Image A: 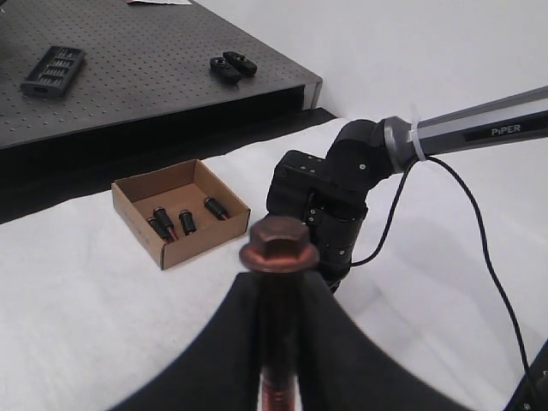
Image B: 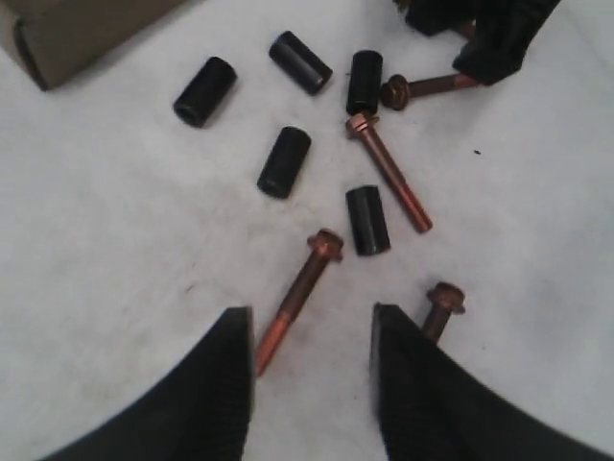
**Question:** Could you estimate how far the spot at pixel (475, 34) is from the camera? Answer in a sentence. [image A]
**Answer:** The distance from the camera to the spot at pixel (475, 34) comes out to 77 centimetres.

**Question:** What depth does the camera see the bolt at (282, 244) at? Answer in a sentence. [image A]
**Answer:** Along the camera's viewing axis, the bolt at (282, 244) is 10 centimetres out.

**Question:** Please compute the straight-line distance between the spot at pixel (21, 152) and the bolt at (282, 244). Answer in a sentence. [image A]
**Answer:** The direct distance between the spot at pixel (21, 152) and the bolt at (282, 244) works out to 69 centimetres.

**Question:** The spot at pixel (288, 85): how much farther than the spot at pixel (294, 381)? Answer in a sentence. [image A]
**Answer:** The depth of the spot at pixel (288, 85) minus the depth of the spot at pixel (294, 381) comes out to 89 centimetres.

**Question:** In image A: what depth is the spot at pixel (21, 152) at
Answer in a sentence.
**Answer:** The depth at the spot at pixel (21, 152) is 67 centimetres.

